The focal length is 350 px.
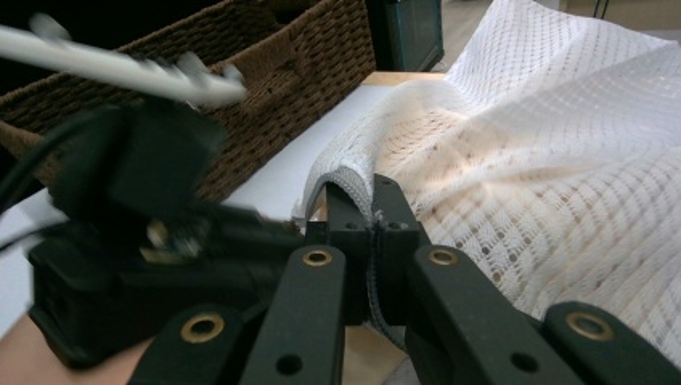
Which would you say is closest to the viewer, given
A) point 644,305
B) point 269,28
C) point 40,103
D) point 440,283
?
point 440,283

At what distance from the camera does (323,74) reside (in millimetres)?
413

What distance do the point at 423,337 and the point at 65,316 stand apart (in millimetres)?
94

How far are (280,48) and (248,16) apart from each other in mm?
280

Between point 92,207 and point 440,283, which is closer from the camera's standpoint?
point 440,283

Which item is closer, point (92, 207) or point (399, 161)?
point (92, 207)

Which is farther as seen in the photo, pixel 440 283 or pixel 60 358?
pixel 60 358

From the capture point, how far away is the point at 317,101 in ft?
1.37

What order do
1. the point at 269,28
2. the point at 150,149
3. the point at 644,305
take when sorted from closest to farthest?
the point at 150,149
the point at 644,305
the point at 269,28

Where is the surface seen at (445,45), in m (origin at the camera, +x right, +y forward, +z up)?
(0.653, 2.145, 0.904)

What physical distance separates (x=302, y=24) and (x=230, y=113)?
4.88 inches

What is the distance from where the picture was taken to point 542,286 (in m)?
0.15

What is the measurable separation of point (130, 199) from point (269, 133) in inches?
11.15

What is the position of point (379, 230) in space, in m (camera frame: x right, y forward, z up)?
(0.010, 0.084, -0.009)

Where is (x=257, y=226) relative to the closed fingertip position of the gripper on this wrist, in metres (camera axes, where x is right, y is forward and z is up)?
(-0.044, 0.036, -0.008)

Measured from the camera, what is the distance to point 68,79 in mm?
424

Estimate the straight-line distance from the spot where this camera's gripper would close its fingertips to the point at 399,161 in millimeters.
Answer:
74

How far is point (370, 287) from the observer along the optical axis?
0.09 m

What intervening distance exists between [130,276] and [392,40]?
5.167 feet

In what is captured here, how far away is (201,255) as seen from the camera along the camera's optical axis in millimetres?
114

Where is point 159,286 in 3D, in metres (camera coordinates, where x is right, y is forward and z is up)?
(-0.050, 0.097, -0.026)

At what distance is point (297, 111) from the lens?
396mm

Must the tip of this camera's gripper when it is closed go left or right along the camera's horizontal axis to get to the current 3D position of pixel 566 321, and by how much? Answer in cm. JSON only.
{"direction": "right", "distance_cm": 2.8}

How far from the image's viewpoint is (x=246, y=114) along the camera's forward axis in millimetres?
341

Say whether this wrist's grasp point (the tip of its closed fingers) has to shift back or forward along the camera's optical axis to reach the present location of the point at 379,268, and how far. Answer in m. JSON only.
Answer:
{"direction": "back", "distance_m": 0.030}

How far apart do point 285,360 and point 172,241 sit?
0.243 feet

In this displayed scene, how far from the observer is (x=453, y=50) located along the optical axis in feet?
6.75
